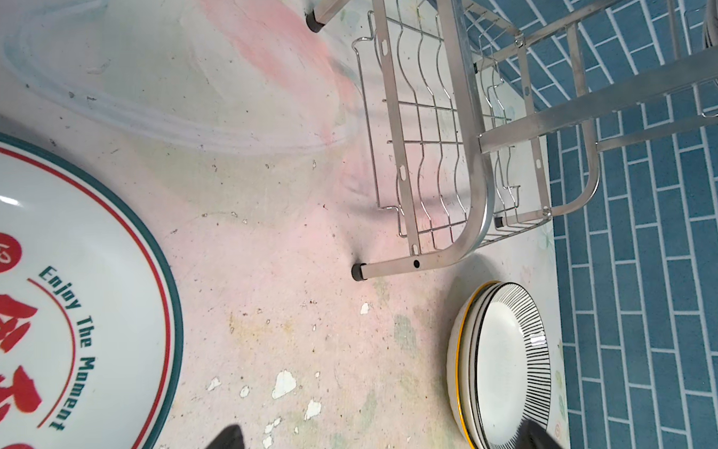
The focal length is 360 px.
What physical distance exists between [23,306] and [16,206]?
0.047 m

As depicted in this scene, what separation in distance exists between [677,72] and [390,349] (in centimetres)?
29.7

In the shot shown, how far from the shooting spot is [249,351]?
0.868ft

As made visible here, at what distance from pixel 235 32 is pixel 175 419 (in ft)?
0.856

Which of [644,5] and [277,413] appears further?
[644,5]

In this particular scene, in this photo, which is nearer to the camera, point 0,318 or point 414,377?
point 0,318

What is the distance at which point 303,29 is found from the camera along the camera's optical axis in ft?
1.098

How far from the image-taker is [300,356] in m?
0.291

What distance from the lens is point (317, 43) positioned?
13.55 inches

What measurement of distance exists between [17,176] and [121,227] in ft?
0.159

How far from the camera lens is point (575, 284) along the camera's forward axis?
0.734 m

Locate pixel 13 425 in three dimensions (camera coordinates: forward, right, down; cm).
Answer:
(18.0, -16.3, 8.9)

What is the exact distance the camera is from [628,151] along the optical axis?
0.686 meters

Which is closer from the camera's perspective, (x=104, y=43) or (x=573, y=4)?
(x=104, y=43)

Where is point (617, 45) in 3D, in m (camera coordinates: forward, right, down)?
(0.609, 0.462, -0.298)

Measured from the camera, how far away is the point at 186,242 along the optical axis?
0.247 meters

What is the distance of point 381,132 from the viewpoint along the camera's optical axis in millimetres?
390

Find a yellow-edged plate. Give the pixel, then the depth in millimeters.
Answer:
[455,368], 373 millimeters
